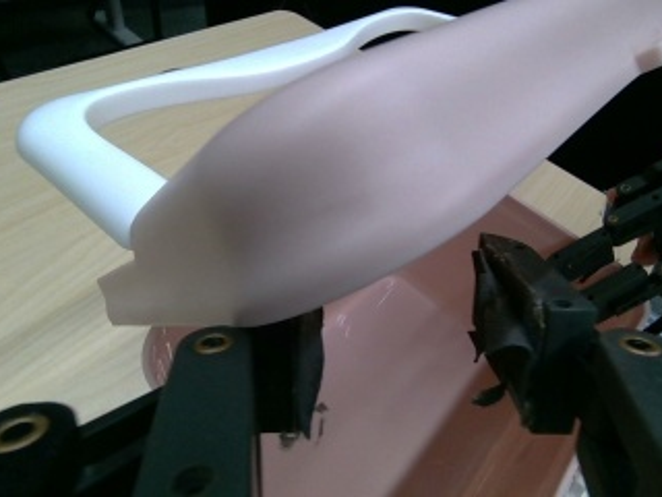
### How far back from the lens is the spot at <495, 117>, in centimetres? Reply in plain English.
The estimated depth of the spot at <495, 117> from the camera is 7.1 centimetres.

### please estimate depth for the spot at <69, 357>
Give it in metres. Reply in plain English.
The spot at <69, 357> lies at roughly 0.298 metres from the camera.

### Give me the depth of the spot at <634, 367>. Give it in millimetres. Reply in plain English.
The spot at <634, 367> appears at a camera distance of 62 millimetres.

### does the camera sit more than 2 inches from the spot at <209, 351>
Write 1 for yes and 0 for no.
1

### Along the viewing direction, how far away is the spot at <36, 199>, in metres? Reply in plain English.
The depth of the spot at <36, 199> is 0.377 metres.

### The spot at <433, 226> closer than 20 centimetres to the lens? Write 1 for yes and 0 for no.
1

